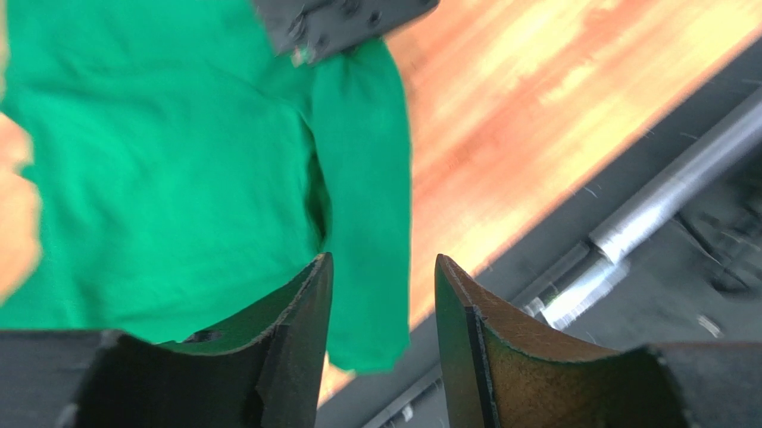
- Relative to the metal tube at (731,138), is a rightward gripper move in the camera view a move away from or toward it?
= toward
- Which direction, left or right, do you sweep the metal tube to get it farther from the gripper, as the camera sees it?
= right
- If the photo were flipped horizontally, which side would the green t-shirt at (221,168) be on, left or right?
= right
